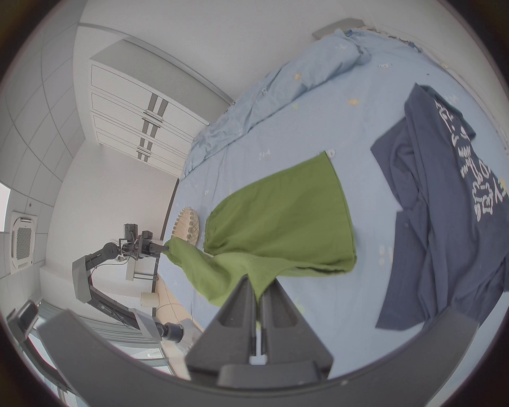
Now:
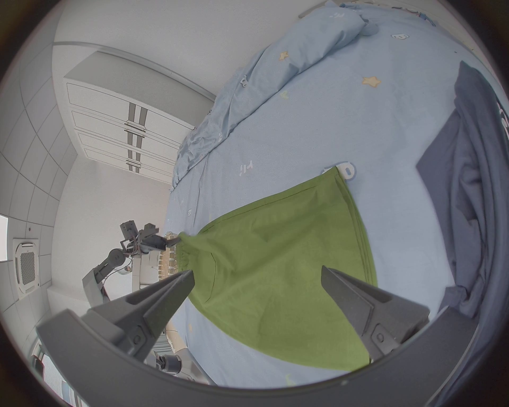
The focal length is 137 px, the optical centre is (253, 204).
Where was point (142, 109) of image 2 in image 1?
[163, 101]
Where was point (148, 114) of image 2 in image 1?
[168, 107]
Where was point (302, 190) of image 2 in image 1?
[304, 165]
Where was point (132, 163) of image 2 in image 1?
[143, 151]
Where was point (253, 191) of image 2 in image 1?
[269, 169]
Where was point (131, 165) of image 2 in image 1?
[141, 154]
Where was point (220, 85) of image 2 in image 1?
[235, 88]
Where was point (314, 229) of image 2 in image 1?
[311, 185]
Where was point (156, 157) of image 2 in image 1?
[167, 148]
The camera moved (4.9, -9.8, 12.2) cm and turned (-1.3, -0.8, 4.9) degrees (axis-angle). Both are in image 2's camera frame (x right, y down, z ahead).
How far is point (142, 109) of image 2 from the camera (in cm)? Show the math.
Match in image 1: (163, 101)
Lens distortion: too large to triangulate
Depth ≈ 83.9 cm
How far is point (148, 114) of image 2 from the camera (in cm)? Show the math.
Match in image 1: (168, 107)
Lens distortion: too large to triangulate
Depth ≈ 90.9 cm
